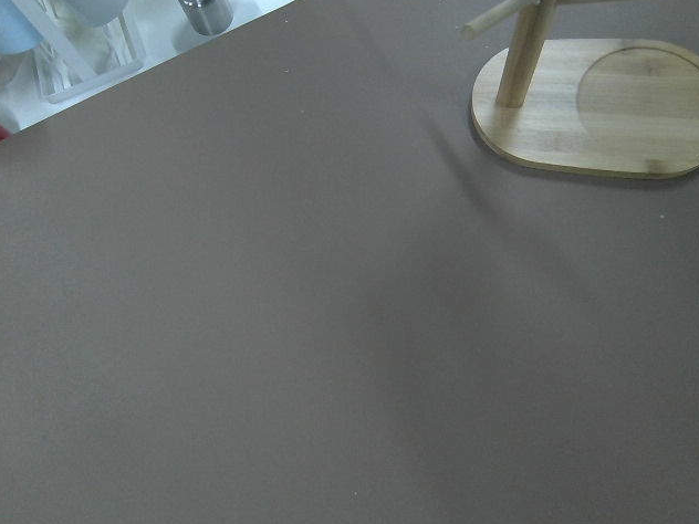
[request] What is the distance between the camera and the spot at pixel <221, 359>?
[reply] That's 42.5 cm.
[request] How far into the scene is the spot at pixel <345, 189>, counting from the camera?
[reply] The spot at pixel <345, 189> sits about 46.3 cm away.
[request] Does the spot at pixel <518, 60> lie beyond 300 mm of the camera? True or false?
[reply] true
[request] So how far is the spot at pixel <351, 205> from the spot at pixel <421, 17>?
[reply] Around 21.4 cm, point to point.
